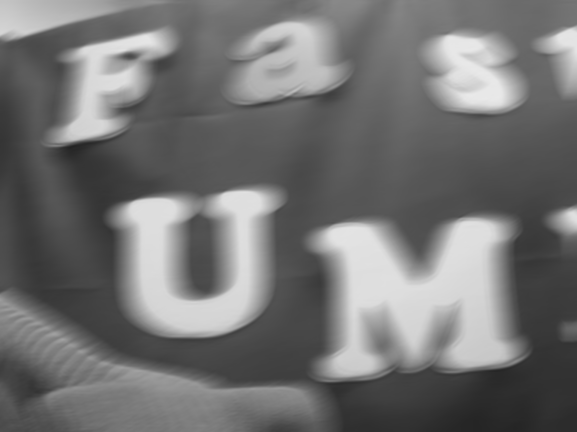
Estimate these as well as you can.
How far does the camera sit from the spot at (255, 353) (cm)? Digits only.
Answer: 82.5
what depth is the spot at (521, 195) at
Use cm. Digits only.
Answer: 84.6
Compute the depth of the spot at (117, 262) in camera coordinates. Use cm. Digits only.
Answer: 93.4
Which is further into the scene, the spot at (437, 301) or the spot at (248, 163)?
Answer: spot at (248, 163)
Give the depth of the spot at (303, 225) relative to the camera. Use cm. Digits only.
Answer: 89.3
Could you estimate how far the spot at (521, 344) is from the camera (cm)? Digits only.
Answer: 76.4
